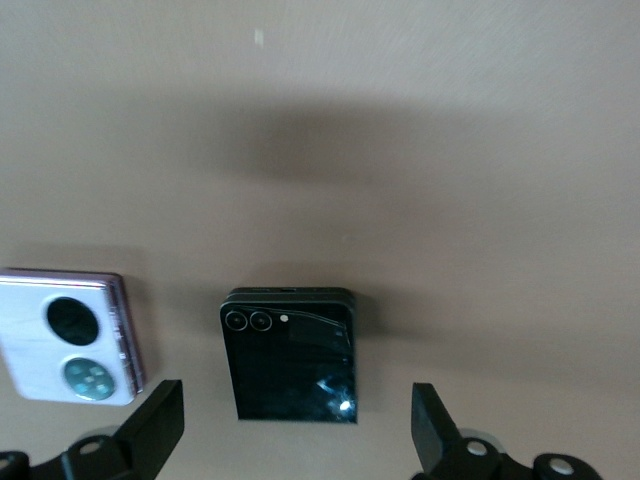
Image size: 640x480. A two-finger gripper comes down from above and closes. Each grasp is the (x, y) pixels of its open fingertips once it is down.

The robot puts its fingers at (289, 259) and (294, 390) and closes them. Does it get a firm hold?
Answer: No

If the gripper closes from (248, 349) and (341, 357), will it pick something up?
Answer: No

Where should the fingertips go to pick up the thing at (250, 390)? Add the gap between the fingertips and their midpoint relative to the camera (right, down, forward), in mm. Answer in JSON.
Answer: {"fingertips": [[219, 351], [372, 354]], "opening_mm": 90, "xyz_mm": [-17, 63, 225]}

